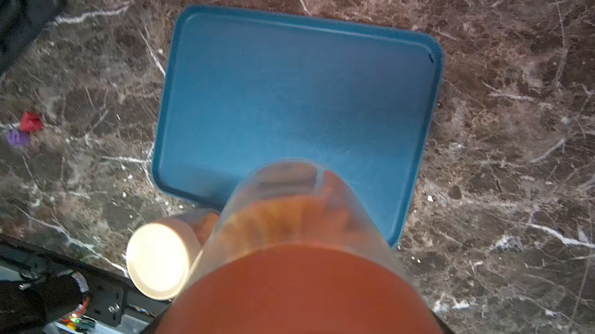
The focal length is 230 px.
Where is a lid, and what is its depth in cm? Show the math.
Pixel: (281, 85)
Opposite edges: (164, 89), (424, 142)
Size in pixels = sqrt((424 - 164)^2 + (142 - 89)^2) = 265 px
True size ≈ 38.2 cm
Distance from the camera = focal length * true size / size in pixels = 230 * 38.2 / 265 = 33.2 cm
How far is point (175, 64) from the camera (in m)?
0.35
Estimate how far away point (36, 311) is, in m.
0.32
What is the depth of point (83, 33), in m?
0.39
